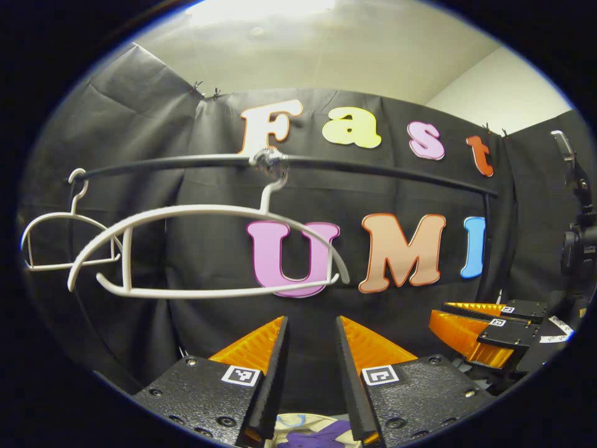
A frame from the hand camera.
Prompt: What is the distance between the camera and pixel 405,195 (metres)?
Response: 0.59 m

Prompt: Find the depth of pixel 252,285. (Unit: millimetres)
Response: 579 mm

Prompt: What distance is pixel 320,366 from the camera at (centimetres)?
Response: 51 cm

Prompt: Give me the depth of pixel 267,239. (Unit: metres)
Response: 0.61 m

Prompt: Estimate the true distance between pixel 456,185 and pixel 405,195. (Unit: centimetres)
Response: 35 cm

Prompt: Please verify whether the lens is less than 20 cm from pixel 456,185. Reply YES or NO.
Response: NO

